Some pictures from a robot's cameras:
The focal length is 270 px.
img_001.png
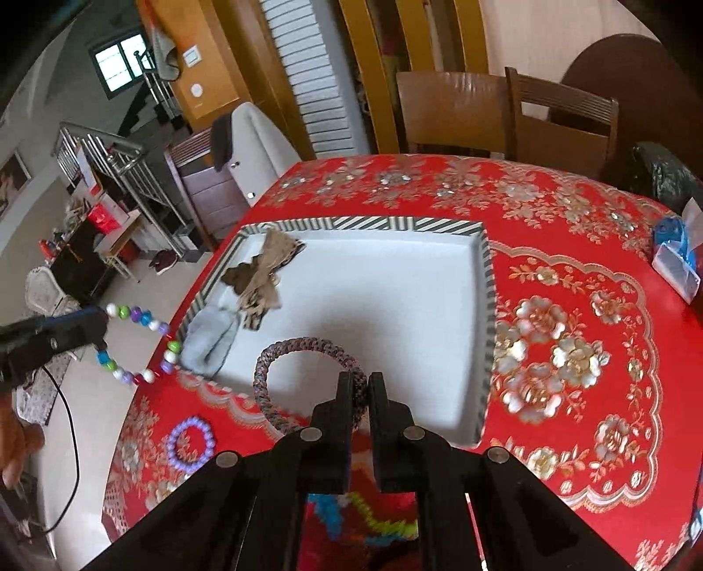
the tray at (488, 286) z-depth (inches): 9.1
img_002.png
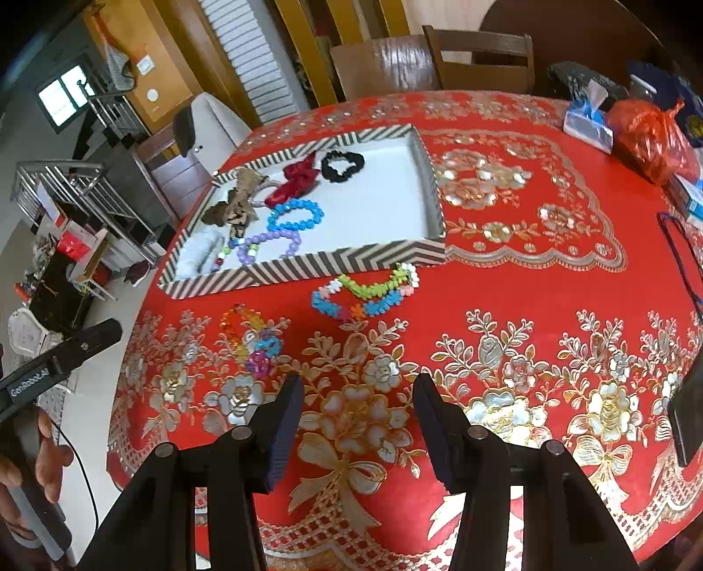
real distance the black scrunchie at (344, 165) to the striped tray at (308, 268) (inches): 7.8
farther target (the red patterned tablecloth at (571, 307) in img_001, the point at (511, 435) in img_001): red patterned tablecloth at (571, 307) in img_001
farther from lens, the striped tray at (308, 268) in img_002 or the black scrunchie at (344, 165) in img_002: black scrunchie
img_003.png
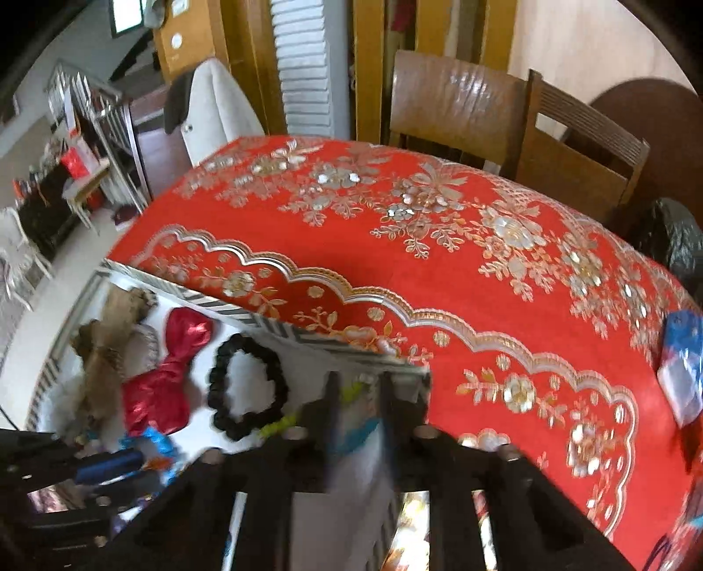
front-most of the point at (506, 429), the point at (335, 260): point at (506, 429)
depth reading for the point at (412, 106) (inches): 22.6
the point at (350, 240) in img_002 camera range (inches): 10.5
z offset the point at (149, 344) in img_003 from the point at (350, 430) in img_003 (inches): 1.1
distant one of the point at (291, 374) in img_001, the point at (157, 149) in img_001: point at (157, 149) in img_001
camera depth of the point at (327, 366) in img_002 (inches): 8.3
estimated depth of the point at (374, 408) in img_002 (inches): 7.3
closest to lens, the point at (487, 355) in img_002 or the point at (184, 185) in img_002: point at (487, 355) in img_002
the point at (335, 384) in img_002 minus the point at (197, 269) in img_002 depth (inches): -2.9
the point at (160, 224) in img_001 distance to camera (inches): 66.1
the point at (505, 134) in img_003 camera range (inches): 19.9
